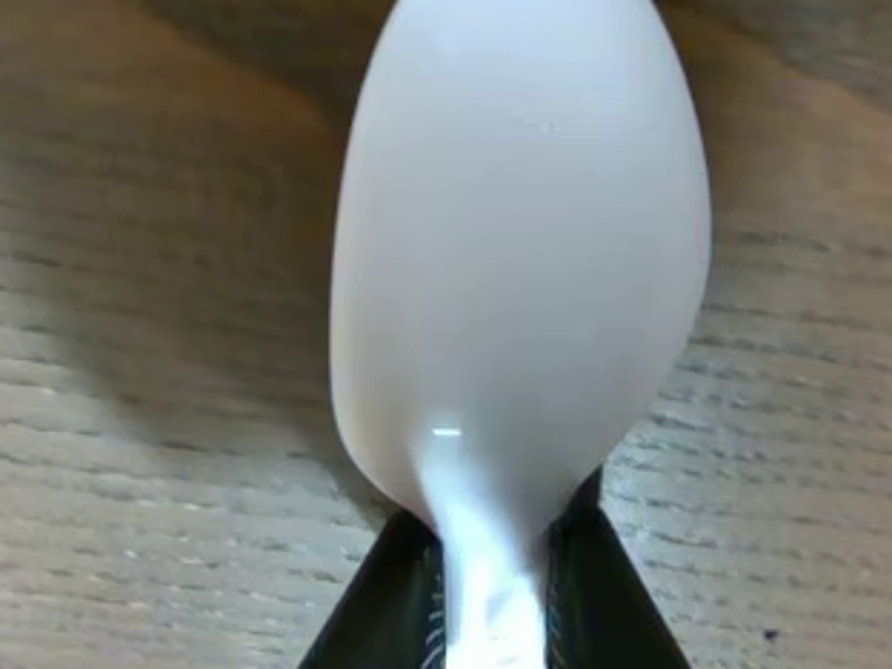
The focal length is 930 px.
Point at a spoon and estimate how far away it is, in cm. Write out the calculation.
Location: (518, 247)
Edges: (333, 317), (684, 339)
Size in the image = sqrt((684 - 333)^2 + (339 - 317)^2) = 352 px
Real size ≈ 3.1 cm
Depth = focal length * real size / size in the image = 930 * 3.1 / 352 = 8.2 cm
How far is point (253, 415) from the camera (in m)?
0.089
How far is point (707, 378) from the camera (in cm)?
8.8
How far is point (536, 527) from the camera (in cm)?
8.6
